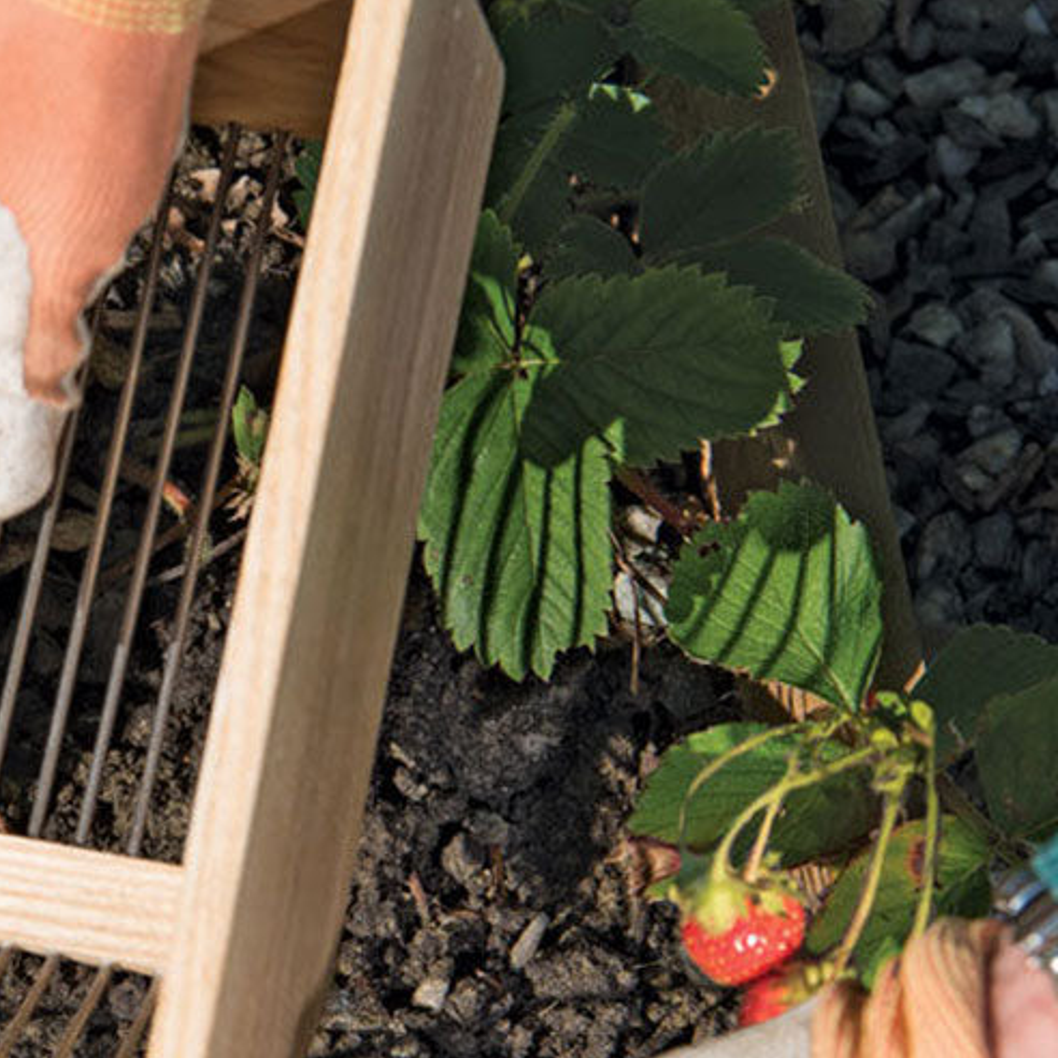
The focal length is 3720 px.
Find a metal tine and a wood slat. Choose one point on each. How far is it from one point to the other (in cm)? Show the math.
Metal tine: at (158, 489), depth ≈ 67.5 cm
Wood slat: at (308, 626), depth ≈ 61.5 cm
Difference across the image ≈ 3.4 cm
Depth difference = 67.5 - 61.5 = 6.0 cm
Straight-line distance = √(difference across the image² + depth difference²) = √(3.4² + 6.0²) = 6.9 cm
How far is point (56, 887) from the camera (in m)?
0.642
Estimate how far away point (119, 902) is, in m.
0.639
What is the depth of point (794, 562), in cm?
71.7
